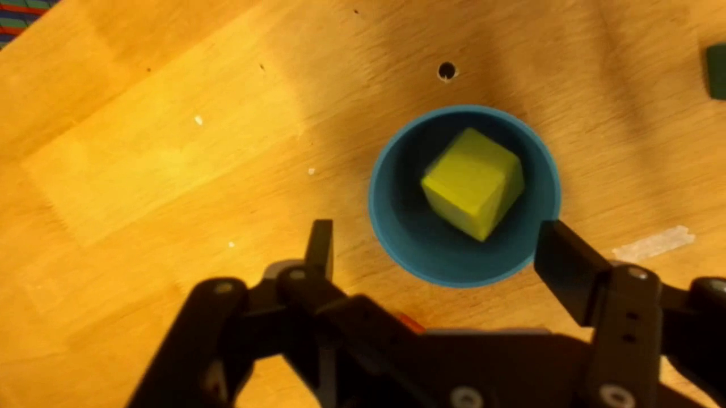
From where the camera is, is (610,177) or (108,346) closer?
(610,177)

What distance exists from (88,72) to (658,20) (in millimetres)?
364

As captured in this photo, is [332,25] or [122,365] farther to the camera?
[122,365]

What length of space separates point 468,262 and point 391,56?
133 mm

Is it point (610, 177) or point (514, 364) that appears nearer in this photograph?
point (514, 364)

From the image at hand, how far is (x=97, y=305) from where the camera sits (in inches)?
14.19

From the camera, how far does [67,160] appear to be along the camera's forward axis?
1.067 ft

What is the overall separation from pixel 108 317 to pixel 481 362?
1.235ft

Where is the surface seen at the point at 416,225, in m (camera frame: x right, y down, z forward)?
(0.032, 0.012, 0.259)

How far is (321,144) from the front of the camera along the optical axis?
11.01 inches

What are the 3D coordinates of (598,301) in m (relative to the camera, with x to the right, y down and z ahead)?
(0.071, 0.029, 0.127)

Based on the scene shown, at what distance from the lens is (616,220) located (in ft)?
0.83

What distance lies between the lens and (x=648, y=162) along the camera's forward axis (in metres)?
0.24

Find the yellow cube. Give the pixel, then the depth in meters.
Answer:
(472, 178), 0.218 meters

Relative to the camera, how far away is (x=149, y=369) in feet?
0.27

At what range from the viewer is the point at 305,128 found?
0.28 m

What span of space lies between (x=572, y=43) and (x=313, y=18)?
153mm

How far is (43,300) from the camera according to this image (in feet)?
1.22
